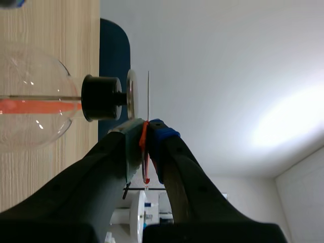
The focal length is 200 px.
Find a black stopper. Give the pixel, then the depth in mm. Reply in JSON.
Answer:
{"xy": [99, 98], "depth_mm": 151}

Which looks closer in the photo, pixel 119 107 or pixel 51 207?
pixel 51 207

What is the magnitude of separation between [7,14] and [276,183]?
9.921ft

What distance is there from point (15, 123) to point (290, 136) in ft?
6.780

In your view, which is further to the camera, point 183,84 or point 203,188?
point 183,84

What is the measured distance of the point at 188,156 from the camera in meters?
0.087

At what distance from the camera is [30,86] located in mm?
145

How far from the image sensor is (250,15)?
0.957 meters

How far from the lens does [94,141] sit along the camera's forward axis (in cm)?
52.1

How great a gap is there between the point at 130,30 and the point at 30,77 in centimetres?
98.1

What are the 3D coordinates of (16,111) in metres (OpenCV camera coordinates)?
(-0.105, -0.007, 0.138)

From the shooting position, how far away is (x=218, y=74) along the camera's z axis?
1237mm

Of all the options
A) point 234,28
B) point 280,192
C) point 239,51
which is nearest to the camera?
point 234,28

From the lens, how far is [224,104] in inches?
57.32

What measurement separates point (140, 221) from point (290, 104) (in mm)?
1854

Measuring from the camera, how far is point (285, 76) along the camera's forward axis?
123.8cm

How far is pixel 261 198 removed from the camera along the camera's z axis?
2.511 m

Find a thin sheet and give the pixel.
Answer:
(148, 96)

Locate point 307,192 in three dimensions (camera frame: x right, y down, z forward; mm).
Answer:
(1508, 770, 2064)
